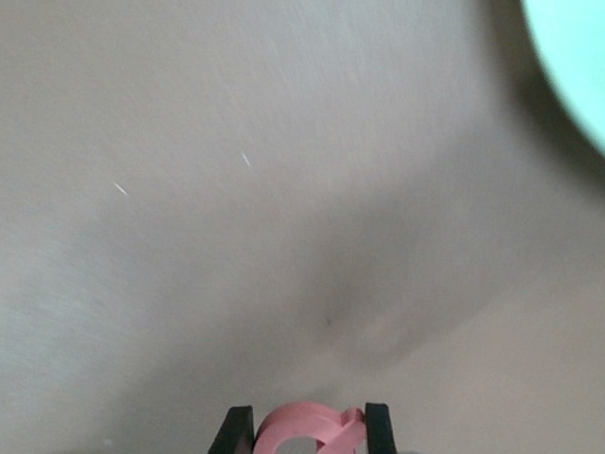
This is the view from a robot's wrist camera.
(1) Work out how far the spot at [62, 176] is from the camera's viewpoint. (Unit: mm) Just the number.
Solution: 196
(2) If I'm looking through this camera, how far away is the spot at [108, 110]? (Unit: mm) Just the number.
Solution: 192
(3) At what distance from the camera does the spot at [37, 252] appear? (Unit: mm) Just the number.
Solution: 202
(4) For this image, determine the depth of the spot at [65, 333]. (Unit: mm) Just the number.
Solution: 208
